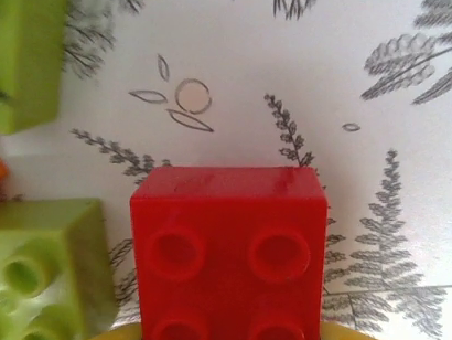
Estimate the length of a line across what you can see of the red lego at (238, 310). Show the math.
Physical span ≈ 3.2 cm
Edges: (140, 310), (320, 310)
Span in the image = 320 − 140 = 180 px
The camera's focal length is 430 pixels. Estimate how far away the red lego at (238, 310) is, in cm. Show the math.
Depth = focal length × physical span / span in the image = 430 × 3.2 / 180 = 7.6 cm
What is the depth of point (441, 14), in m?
0.081
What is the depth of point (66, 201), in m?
0.100
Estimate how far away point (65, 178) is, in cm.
10.0
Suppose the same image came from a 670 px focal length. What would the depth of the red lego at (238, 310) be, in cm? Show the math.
Depth = focal length × physical span / span in the image = 670 × 3.2 / 180 = 11.9 cm
